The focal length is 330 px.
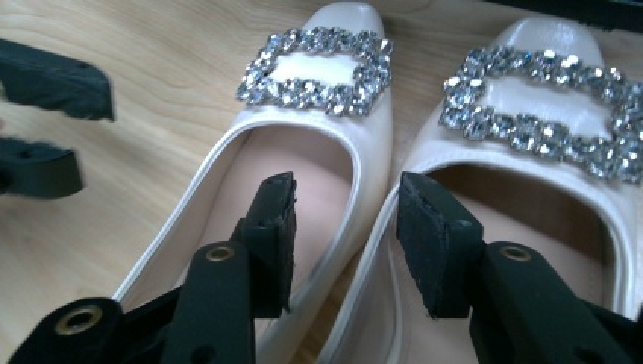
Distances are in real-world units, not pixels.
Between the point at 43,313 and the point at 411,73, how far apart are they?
0.786 feet

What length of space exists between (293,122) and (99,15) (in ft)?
0.705

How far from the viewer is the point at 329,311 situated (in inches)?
5.46

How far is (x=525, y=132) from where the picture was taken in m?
0.093

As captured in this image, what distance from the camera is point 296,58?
129 mm

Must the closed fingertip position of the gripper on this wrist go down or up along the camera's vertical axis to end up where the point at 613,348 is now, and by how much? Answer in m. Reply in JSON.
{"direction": "down", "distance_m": 0.016}

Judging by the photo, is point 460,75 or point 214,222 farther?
point 214,222

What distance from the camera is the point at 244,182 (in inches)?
6.59

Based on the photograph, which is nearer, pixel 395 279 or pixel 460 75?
pixel 460 75

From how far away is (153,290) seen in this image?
161 millimetres

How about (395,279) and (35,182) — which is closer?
(35,182)

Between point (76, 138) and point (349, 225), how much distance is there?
0.202 m

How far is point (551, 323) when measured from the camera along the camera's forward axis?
4.9 cm

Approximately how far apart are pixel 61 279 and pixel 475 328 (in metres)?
0.219

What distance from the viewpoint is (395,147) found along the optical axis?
0.149 m

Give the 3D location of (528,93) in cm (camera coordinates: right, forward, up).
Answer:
(6.5, 10.2, 2.7)

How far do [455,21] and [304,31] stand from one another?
7.5 centimetres

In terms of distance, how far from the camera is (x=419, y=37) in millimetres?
159

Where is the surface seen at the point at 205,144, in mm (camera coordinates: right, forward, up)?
(-63, 181, 20)

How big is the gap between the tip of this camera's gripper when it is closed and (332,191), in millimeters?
41

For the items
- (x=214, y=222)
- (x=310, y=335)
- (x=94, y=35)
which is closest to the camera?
(x=310, y=335)

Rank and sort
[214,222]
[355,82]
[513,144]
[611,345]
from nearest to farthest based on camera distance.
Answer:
[611,345] → [513,144] → [355,82] → [214,222]

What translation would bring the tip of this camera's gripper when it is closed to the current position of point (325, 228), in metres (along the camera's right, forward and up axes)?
(-0.007, 0.037, -0.015)

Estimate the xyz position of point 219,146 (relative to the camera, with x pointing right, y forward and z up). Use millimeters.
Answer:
(-40, 131, 14)

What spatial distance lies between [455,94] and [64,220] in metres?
0.225

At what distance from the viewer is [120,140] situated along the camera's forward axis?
200mm

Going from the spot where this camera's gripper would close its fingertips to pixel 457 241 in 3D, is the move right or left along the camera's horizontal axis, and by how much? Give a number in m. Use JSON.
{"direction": "right", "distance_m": 0.019}
